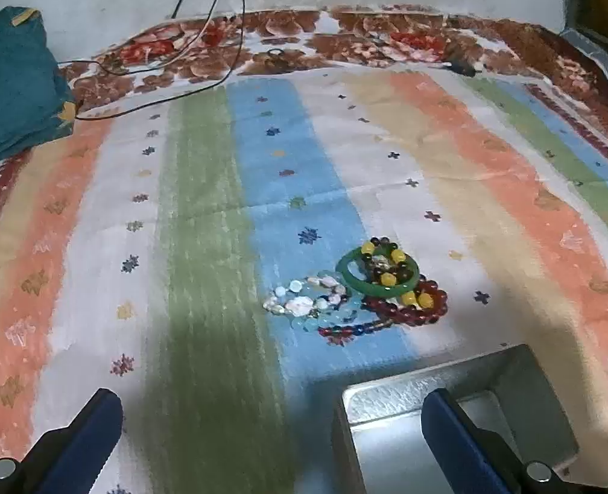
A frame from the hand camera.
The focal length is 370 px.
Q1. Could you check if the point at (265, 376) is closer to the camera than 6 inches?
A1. no

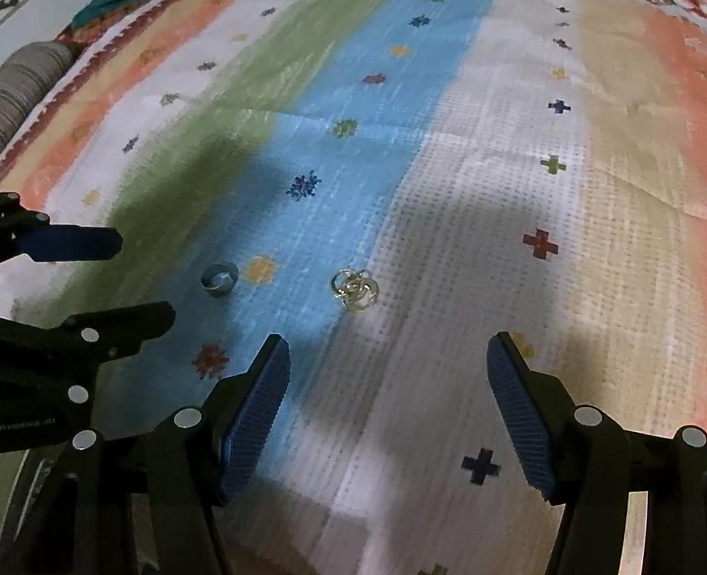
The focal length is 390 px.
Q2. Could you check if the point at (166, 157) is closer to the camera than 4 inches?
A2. no

